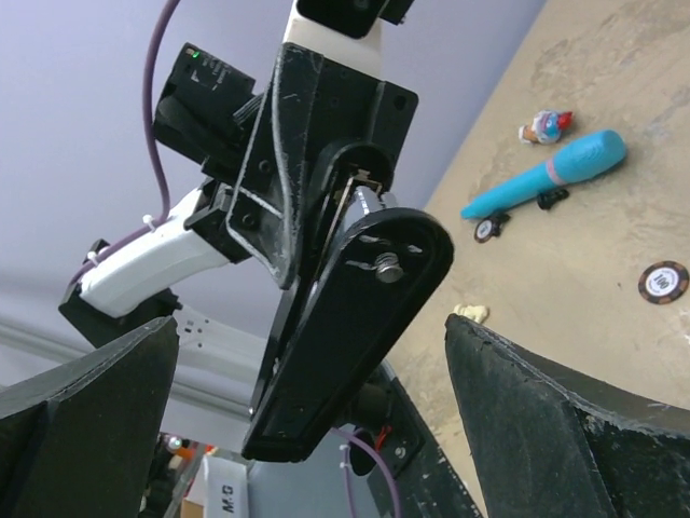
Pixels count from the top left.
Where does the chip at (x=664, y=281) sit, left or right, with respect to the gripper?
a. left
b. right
b
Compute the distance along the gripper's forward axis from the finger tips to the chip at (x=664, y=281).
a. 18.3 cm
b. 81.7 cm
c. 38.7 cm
a
